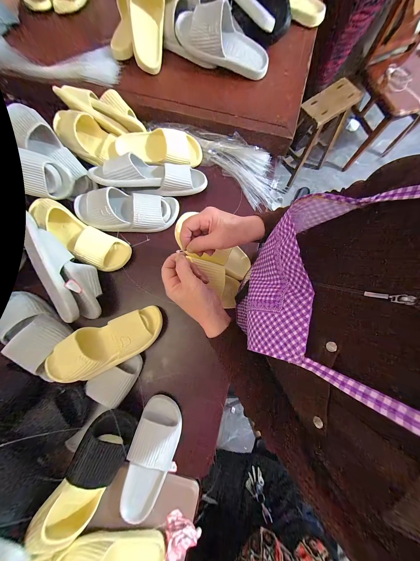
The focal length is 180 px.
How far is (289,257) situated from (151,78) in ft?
2.423

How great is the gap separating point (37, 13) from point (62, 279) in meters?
0.904

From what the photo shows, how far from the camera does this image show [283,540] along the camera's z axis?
0.536 metres

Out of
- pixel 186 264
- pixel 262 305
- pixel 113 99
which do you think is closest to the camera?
pixel 262 305

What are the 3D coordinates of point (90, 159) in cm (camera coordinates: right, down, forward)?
(-37.6, -38.0, 56.9)

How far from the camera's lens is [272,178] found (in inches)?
23.26

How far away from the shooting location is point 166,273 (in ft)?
0.937

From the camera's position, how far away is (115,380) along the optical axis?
454 mm

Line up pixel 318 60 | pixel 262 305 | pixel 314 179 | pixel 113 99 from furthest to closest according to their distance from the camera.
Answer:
pixel 314 179 > pixel 318 60 > pixel 113 99 > pixel 262 305

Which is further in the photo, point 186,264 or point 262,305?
point 186,264

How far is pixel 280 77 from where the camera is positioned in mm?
571

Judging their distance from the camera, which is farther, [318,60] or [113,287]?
[318,60]

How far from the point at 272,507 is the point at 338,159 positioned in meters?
2.060

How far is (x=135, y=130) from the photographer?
53.6cm

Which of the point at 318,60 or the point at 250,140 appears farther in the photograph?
the point at 318,60

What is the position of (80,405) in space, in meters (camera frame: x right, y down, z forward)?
(-0.325, 0.313, 0.455)

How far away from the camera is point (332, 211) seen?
0.701 feet

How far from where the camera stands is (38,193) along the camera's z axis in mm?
514

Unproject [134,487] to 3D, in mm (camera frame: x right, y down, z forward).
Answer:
(-180, 494, 434)

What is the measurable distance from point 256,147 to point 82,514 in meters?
1.028

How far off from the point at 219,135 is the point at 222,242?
19.25 inches

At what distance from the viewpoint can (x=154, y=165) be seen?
1.813 feet

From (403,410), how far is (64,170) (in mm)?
756
